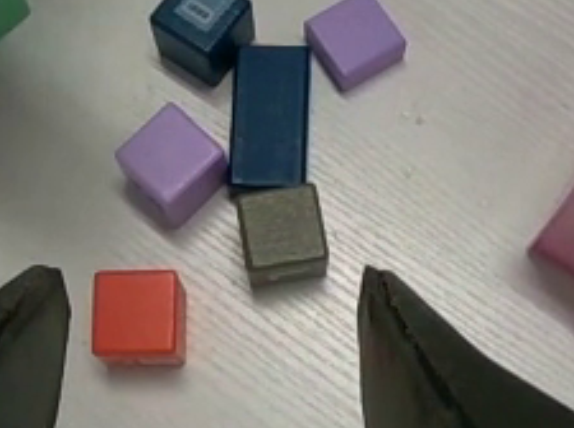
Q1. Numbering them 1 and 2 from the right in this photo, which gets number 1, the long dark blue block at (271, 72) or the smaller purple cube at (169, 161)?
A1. the long dark blue block

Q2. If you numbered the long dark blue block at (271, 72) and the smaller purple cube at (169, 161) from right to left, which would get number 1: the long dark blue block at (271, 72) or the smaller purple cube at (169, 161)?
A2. the long dark blue block

